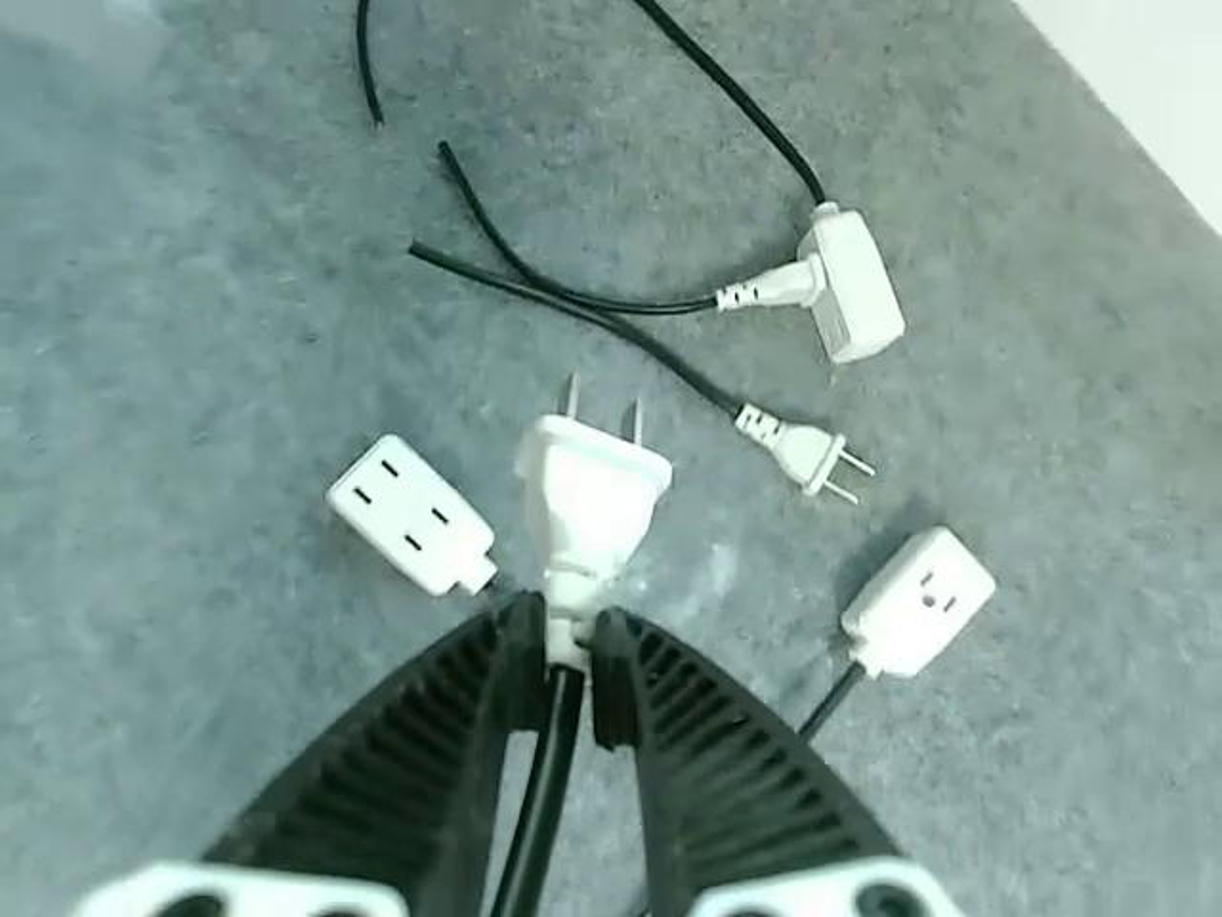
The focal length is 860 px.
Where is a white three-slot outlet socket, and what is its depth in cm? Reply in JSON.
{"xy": [411, 512], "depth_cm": 27.5}
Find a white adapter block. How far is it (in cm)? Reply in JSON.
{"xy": [854, 287], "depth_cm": 30.4}
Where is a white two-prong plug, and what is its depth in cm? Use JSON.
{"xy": [594, 493], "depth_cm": 13.9}
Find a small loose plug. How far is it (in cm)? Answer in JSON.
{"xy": [812, 457], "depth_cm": 31.3}
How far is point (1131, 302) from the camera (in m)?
0.354
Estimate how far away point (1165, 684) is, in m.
0.328
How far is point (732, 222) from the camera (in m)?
0.331
